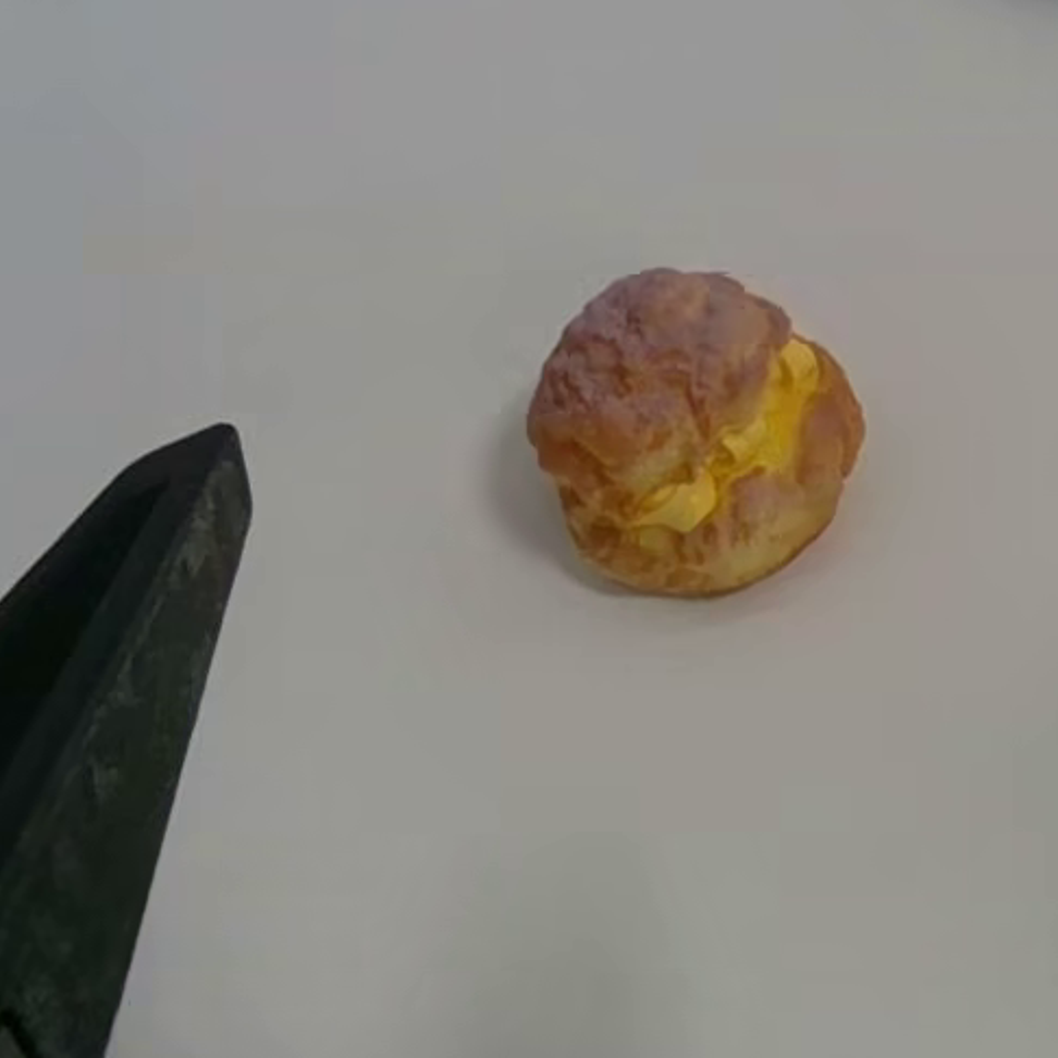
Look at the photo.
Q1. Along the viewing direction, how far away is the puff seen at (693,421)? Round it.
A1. 12 inches

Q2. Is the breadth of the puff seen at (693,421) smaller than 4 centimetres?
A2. nope

